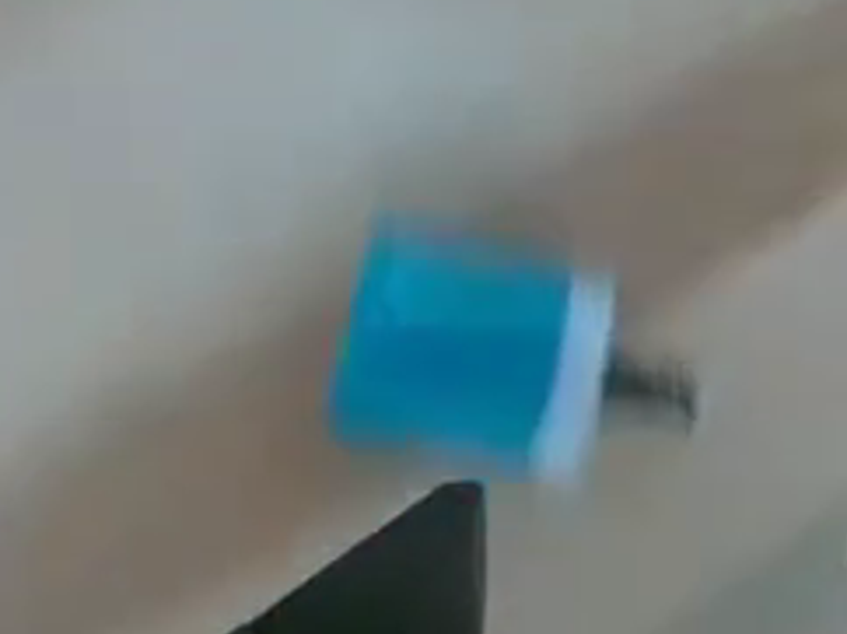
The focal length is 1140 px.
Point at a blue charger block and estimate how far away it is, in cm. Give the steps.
Position in the image: (477, 352)
Edge pixels: (349, 331), (604, 377)
Size in the image = √((604 − 349)² + (377 − 331)²) = 259 px
True size ≈ 3.4 cm
Distance = focal length × true size ÷ size in the image = 1140 × 3.4 ÷ 259 = 15.0 cm
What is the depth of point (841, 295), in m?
0.190
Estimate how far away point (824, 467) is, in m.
0.192
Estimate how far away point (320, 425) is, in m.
0.177
